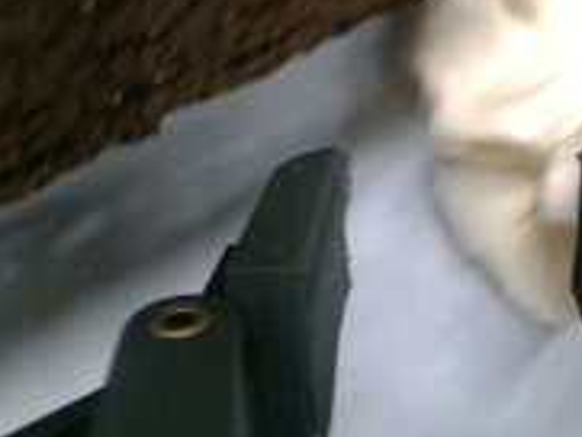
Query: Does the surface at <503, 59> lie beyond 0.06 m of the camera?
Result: yes
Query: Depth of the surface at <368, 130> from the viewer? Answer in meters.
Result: The surface at <368, 130> sits about 0.161 m away.
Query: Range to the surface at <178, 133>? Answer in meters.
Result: 0.155 m.
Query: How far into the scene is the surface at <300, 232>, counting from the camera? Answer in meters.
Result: 0.080 m, roughly.
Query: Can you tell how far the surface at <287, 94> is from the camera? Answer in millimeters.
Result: Approximately 161 mm.
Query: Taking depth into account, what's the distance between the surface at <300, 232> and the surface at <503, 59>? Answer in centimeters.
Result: I'd say 8.4 cm.
